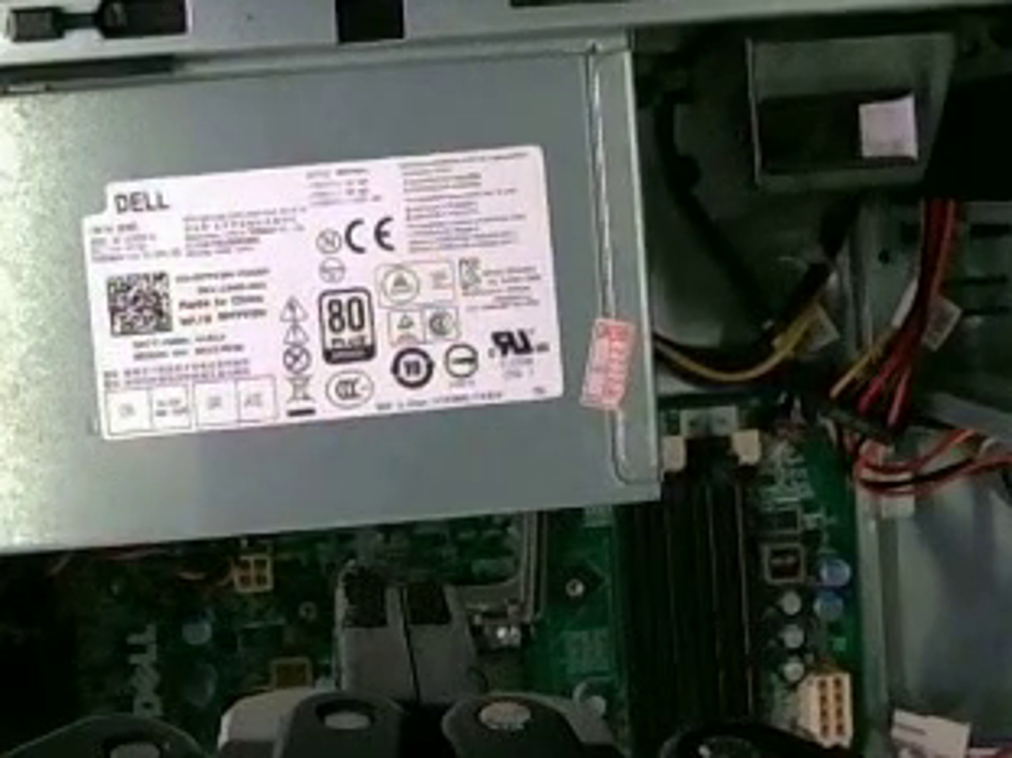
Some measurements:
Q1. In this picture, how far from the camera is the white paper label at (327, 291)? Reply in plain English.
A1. Around 216 mm.

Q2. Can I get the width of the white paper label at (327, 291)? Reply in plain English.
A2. I'd estimate 42 mm.

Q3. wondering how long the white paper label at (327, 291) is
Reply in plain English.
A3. My estimate is 77 mm.

